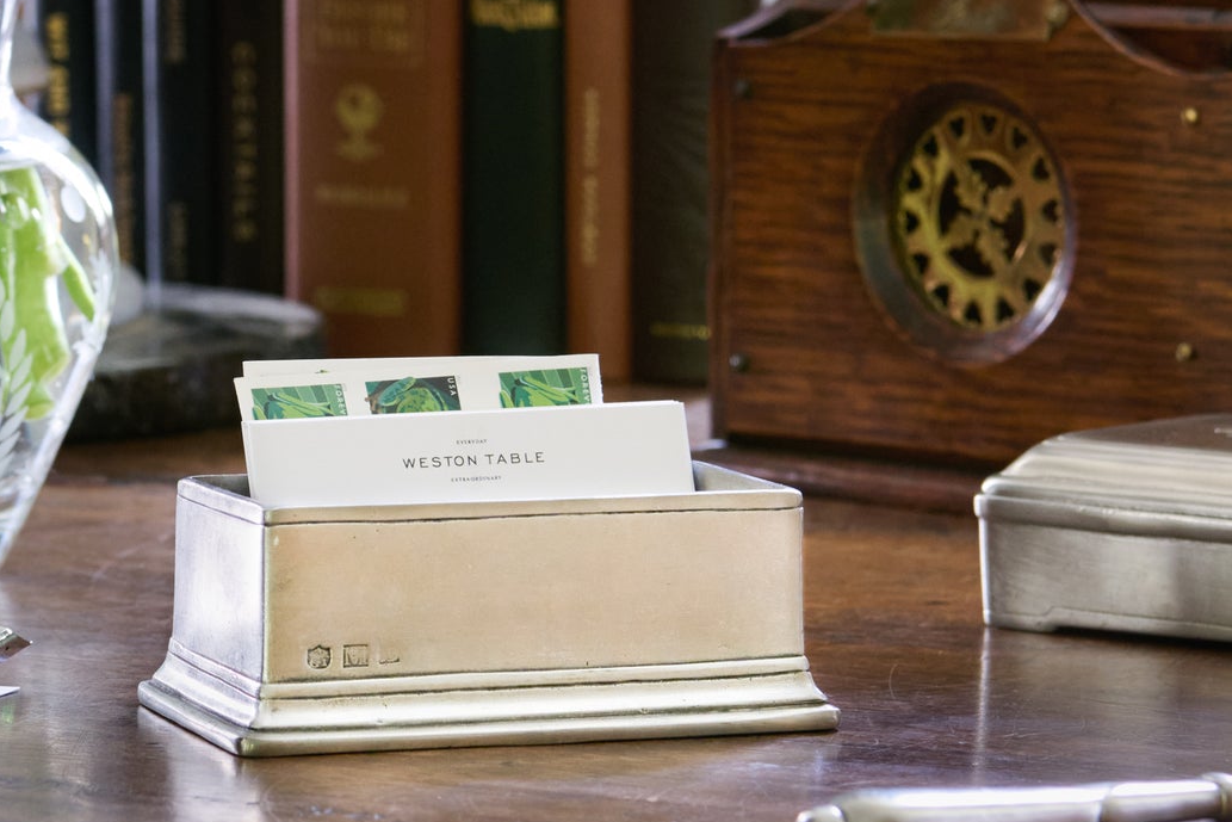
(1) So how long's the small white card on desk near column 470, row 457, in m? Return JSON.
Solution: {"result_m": 0.088}
